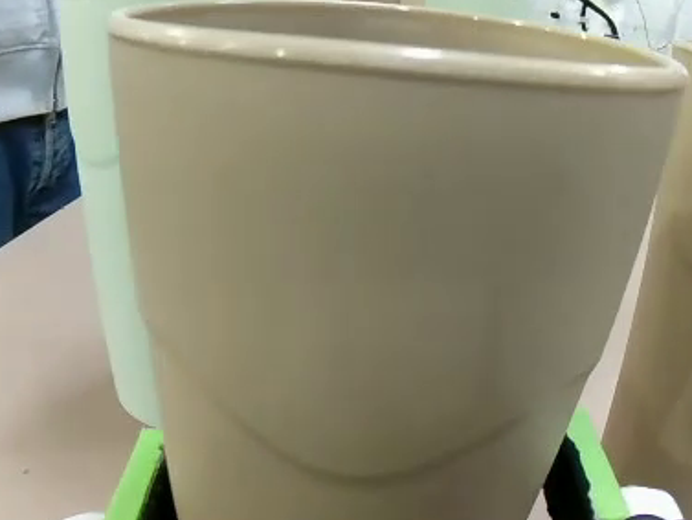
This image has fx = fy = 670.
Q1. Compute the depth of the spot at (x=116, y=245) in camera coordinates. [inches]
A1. 8.4 in

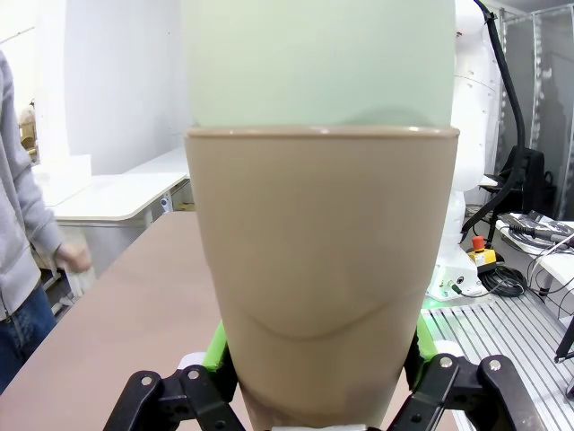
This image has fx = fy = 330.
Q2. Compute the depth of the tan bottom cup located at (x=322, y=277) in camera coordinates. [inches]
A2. 2.9 in

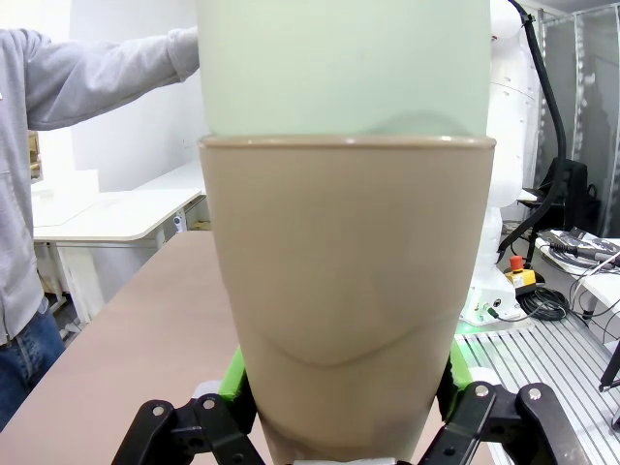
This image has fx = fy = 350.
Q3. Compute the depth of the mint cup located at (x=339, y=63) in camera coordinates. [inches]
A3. 2.3 in

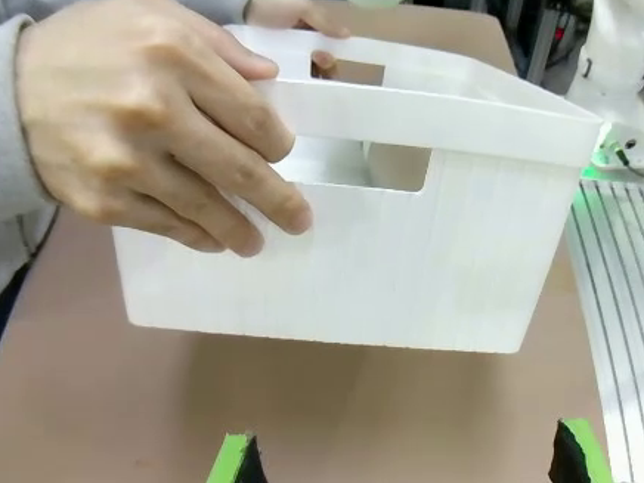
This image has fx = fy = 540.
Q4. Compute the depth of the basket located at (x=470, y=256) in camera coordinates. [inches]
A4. 11.5 in

